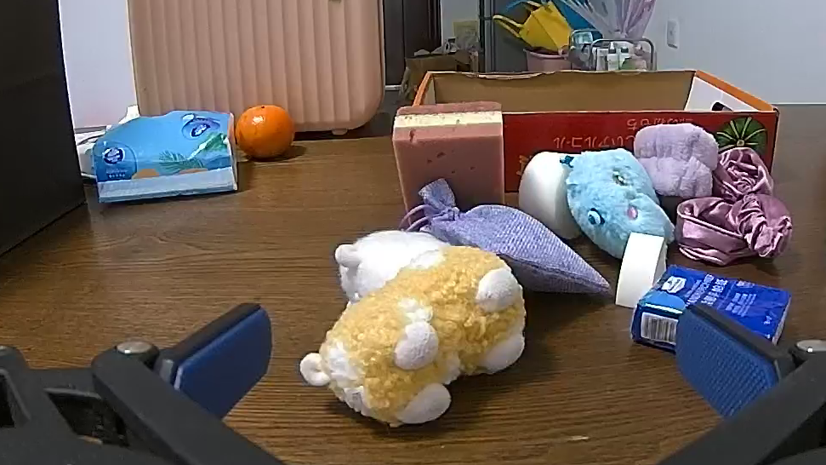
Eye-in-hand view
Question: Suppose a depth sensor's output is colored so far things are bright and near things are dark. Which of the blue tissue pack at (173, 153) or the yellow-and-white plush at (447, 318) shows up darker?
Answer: the yellow-and-white plush

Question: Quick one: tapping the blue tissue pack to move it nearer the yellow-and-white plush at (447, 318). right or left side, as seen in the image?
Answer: left

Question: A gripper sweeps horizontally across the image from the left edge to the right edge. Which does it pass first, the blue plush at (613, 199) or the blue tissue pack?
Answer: the blue tissue pack

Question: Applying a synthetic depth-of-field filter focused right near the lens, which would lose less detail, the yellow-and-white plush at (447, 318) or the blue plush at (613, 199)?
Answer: the yellow-and-white plush

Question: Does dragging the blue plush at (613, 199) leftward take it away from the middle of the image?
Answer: no

